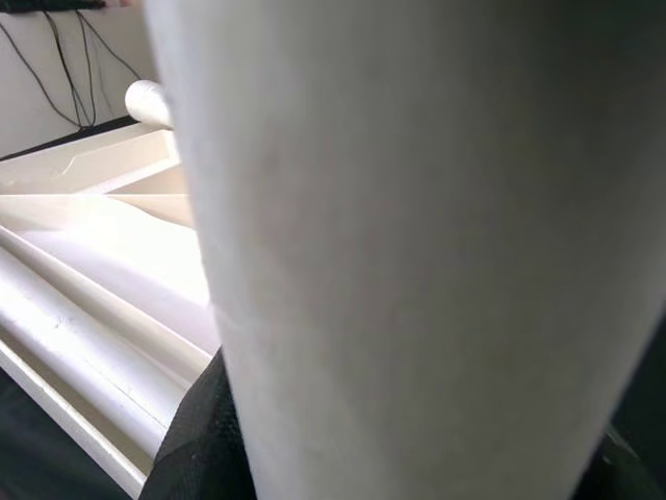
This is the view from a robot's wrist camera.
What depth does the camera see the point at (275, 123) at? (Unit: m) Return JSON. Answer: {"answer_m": 0.047}
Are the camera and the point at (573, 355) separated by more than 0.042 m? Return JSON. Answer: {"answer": true}
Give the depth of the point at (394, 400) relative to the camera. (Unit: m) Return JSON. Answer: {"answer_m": 0.055}
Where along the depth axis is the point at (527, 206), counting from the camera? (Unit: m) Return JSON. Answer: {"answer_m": 0.045}
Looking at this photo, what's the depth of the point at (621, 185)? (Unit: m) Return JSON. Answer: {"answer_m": 0.047}
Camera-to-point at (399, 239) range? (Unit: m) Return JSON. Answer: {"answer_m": 0.047}
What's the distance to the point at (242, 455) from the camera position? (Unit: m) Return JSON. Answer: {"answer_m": 0.065}
